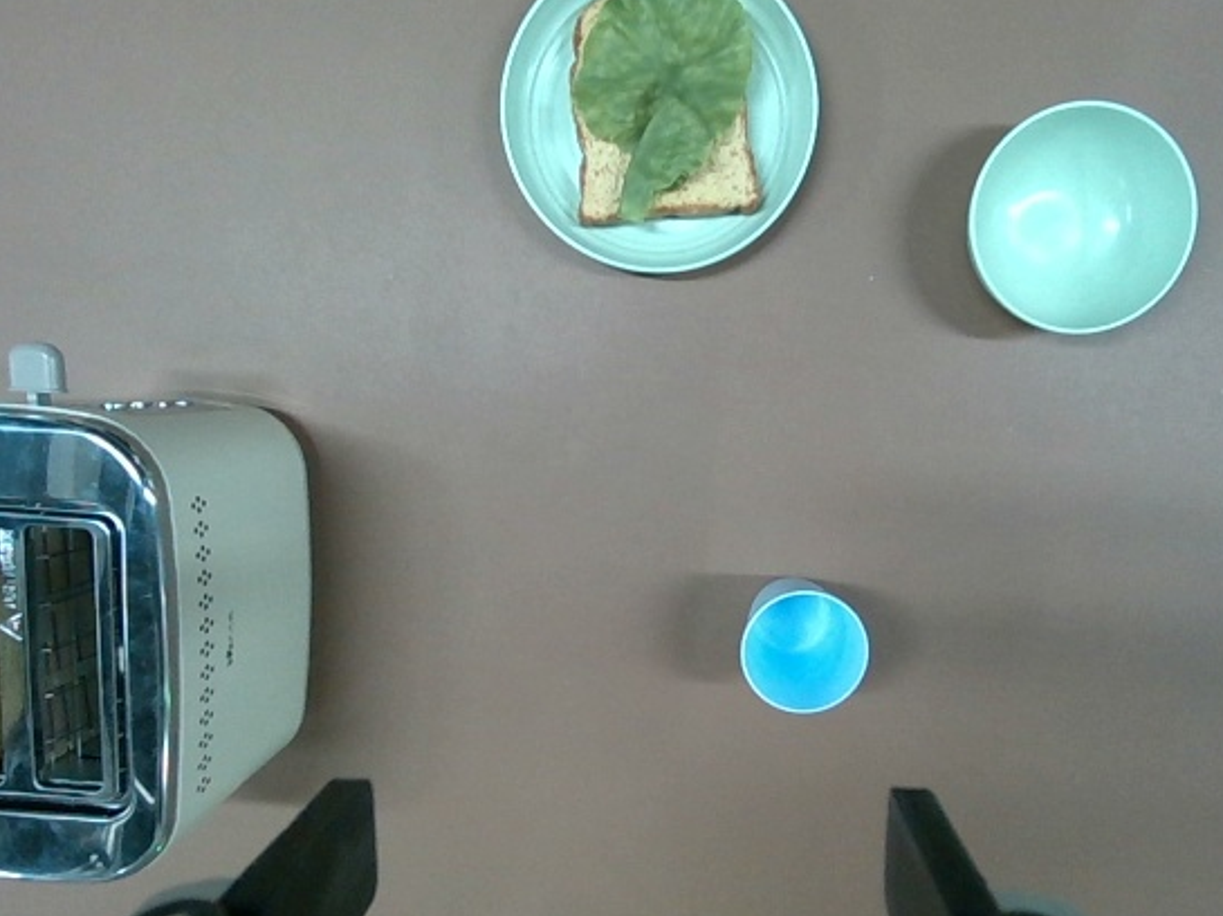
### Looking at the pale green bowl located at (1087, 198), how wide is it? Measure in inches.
Maybe 5.2 inches.

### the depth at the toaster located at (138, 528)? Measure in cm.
It's about 43.4 centimetres away.

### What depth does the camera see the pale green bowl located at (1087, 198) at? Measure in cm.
Roughly 55.0 centimetres.

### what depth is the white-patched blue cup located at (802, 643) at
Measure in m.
I'd say 0.593 metres.

